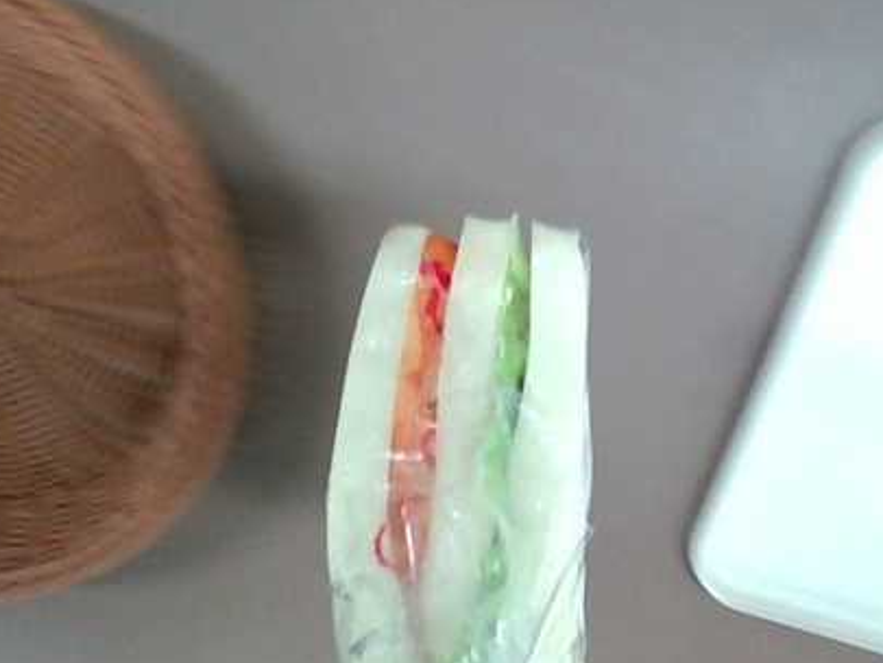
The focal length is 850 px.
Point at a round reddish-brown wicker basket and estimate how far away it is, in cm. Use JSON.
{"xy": [57, 288], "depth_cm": 39.7}
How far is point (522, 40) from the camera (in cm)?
38.6
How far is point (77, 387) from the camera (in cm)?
41.1
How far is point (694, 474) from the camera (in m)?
0.446
